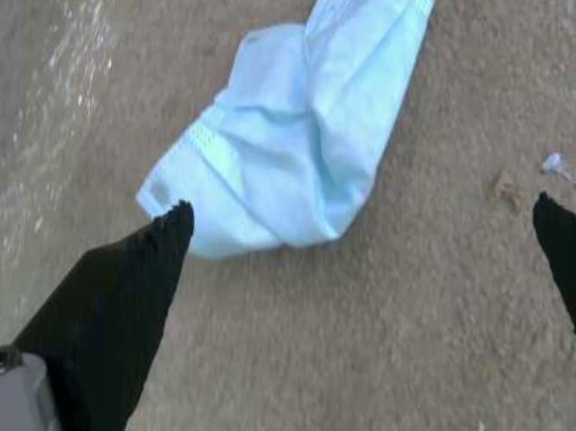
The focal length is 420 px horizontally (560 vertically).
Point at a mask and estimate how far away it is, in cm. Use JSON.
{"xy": [296, 157], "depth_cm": 16.8}
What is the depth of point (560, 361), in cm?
17.1
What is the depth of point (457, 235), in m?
0.182
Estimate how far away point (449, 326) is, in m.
0.178
